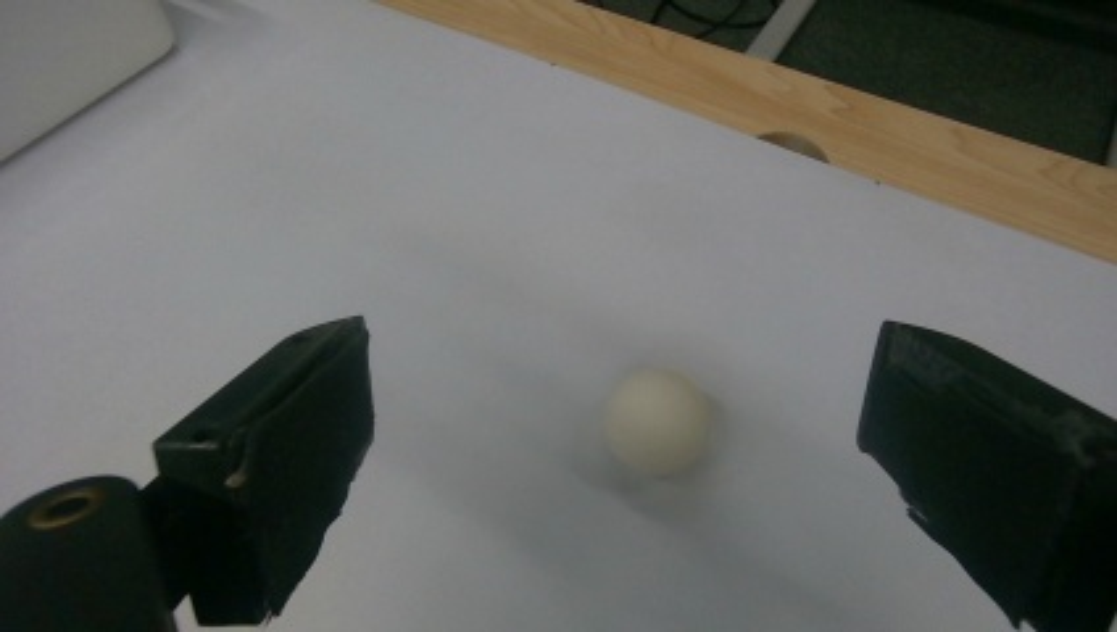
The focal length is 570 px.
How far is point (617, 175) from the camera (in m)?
0.311
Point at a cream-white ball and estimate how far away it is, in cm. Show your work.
Pixel: (657, 414)
Opposite edges: (658, 369), (658, 475)
Size in the image = 475 - 369 = 106 px
Physical size ≈ 3.8 cm
Depth = focal length · physical size / size in the image = 570 · 3.8 / 106 = 20.4 cm
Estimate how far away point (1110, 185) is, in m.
0.330
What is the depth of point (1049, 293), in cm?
27.0
